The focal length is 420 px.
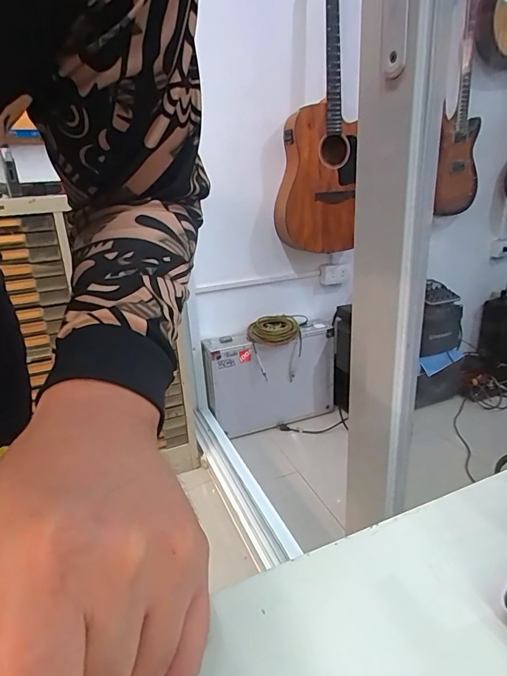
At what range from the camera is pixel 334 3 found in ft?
4.44

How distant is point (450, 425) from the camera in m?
1.65

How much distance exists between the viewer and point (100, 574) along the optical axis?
127 millimetres

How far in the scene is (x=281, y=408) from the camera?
1.68 meters

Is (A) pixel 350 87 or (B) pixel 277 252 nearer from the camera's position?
(A) pixel 350 87

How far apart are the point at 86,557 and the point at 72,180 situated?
0.28 meters

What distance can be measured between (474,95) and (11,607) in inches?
90.86

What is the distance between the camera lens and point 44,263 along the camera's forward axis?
1.03 meters

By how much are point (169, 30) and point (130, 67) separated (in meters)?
0.03

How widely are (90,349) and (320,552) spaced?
171 mm

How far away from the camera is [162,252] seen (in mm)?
318

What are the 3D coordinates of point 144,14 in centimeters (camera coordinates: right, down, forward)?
(-6.2, -18.5, 23.9)

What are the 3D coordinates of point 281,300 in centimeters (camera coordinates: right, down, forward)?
(11.0, -15.1, 166.1)

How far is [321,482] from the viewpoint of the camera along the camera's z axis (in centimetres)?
156.5

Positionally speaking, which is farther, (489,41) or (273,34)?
(489,41)

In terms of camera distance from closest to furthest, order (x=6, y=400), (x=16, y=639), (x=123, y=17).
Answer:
(x=16, y=639) → (x=123, y=17) → (x=6, y=400)

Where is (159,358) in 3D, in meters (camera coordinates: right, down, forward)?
(-0.057, 0.013, 0.254)

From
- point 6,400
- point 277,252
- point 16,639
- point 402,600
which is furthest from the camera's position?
point 277,252

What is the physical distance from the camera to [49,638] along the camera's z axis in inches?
4.47

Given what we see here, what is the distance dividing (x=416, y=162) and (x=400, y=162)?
1.4 centimetres

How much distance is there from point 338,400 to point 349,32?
133.4cm

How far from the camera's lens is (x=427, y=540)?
0.23 m

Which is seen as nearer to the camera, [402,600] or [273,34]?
[402,600]
